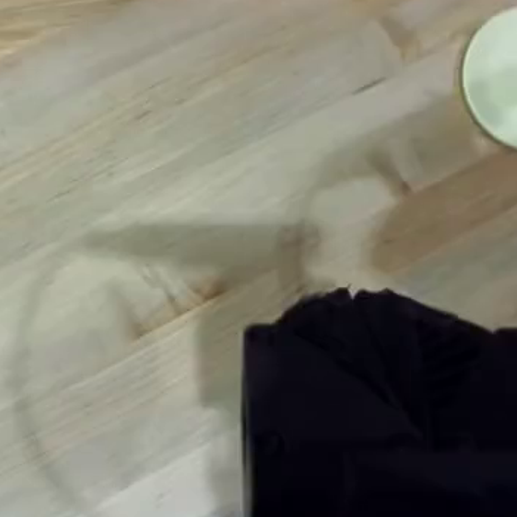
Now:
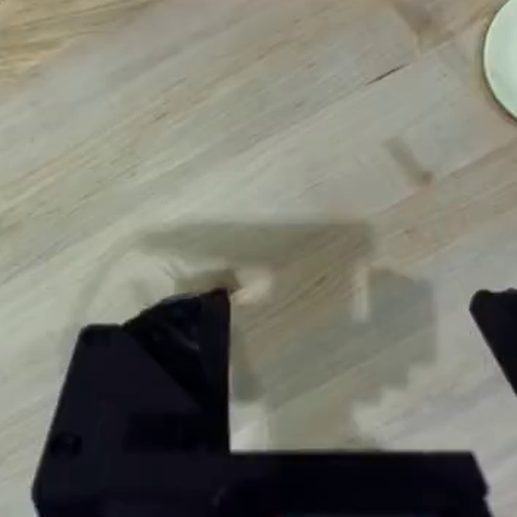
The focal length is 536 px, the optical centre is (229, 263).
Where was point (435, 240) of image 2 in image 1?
[412, 252]
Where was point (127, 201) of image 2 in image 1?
[104, 201]
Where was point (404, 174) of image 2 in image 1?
[384, 185]
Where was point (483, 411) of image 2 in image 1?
hidden
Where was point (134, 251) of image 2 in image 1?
[112, 253]
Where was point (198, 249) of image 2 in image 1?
[176, 254]
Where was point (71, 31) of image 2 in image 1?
[49, 21]
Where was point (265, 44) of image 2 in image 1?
[251, 48]
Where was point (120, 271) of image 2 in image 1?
[94, 274]
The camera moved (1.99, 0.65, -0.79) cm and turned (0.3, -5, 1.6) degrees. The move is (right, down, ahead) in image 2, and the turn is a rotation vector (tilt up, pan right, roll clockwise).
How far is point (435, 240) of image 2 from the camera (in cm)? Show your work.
Same point in image 1: (412, 252)
Lens distortion: small
Without the rotation = (412, 252) rotated by (-0.3, 5, -1.6) degrees = (466, 249)
Shift in x = 466 − 435 = 31 px
Pixels from centre = 466 − 229 = 237 px
Depth = (focal length × move right − pixels from centre × move ahead) ÷ shift = (536 × 1.99 − 237 × (-0.79)) ÷ 31 = (1066.64 − (-187.23)) ÷ 31 = 1253.87 ÷ 31 = 40.4 cm
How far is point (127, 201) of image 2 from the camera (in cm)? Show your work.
Same point in image 1: (104, 201)
Lens distortion: small
Without the rotation = (104, 201) rotated by (-0.3, 5, -1.6) degrees = (151, 208)
Shift in x = 151 − 127 = 24 px
Pixels from centre = 151 − 229 = -78 px
Depth = (focal length × move right − pixels from centre × move ahead) ÷ shift = (536 × 1.99 − (-78) × (-0.79)) ÷ 24 = (1066.64 − 61.62) ÷ 24 = 1005.02 ÷ 24 = 41.9 cm
